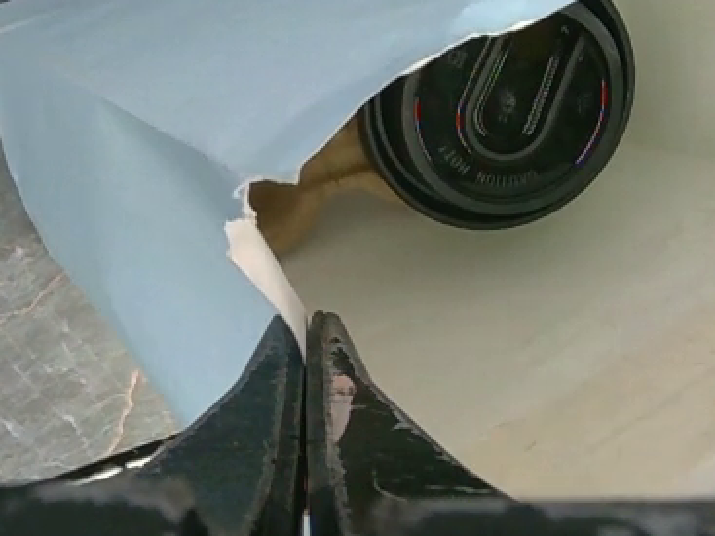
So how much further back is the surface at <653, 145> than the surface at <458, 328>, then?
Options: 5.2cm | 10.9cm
5.2cm

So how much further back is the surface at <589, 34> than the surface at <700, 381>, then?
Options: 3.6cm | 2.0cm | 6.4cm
3.6cm

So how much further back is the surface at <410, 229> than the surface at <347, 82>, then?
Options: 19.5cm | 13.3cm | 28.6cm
19.5cm

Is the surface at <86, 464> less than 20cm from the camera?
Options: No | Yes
No

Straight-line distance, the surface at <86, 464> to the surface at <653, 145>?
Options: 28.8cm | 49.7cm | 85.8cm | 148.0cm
28.8cm

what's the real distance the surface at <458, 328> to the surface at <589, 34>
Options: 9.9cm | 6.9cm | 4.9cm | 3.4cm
9.9cm

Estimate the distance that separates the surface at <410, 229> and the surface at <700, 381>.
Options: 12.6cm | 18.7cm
12.6cm

